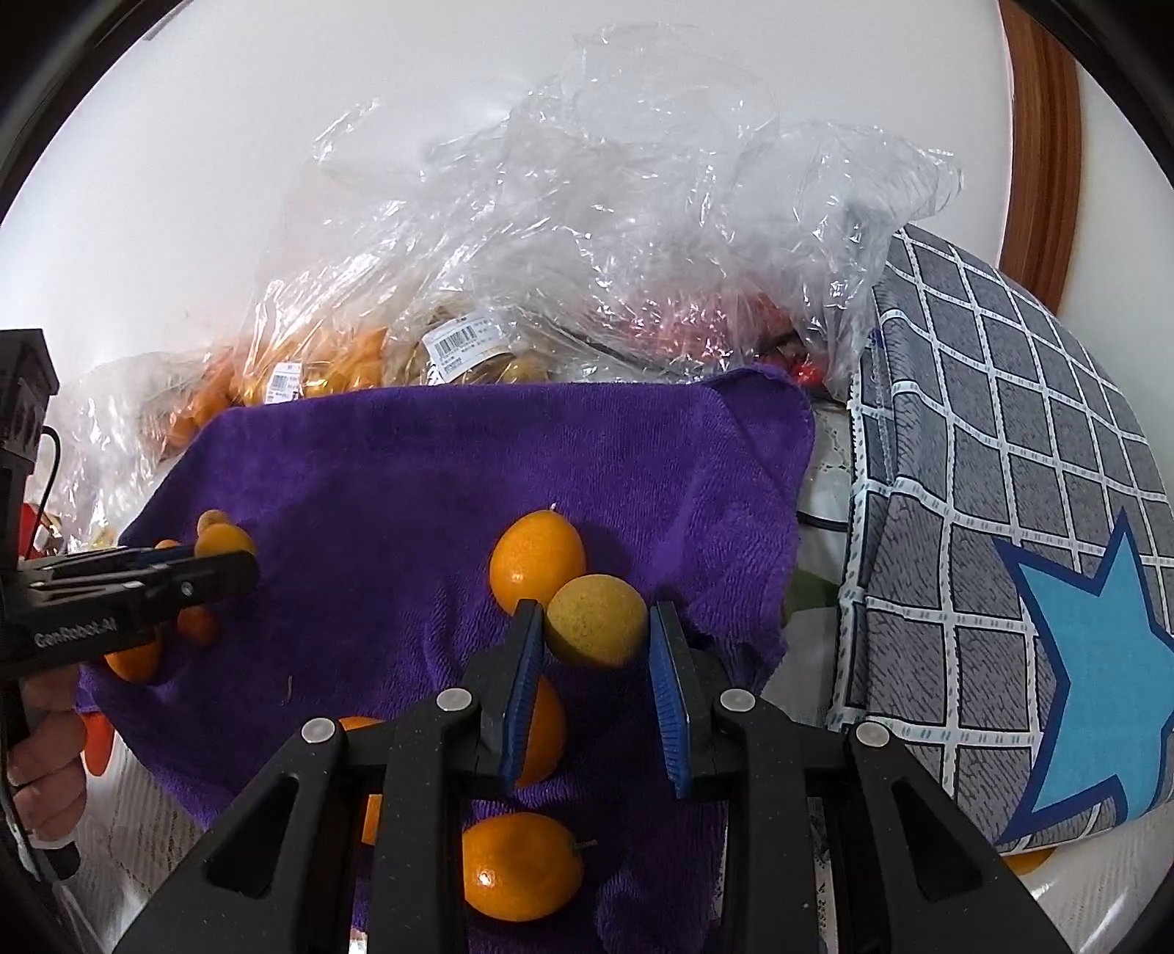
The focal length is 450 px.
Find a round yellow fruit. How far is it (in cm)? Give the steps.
Location: (596, 630)
Edge pixels: (547, 620), (647, 620)
Apparent size = 647 − 547 = 100 px
True size ≈ 2.6 cm
Depth = focal length × true size ÷ apparent size = 450 × 2.6 ÷ 100 = 11.7 cm
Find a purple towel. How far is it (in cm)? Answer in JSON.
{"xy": [439, 478], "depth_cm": 20.4}
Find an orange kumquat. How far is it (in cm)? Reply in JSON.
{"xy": [535, 561], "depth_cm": 13.7}
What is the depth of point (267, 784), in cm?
4.7
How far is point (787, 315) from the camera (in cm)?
18.4
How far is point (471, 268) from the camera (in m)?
0.242
